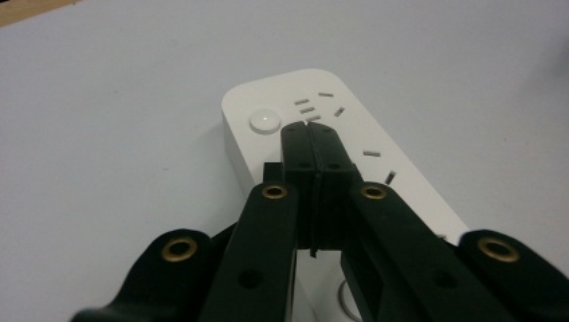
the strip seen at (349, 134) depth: 13.6 cm.
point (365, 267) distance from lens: 6.9 cm.
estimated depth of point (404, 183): 12.1 cm.
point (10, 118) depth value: 17.9 cm.
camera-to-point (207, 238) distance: 6.3 cm.
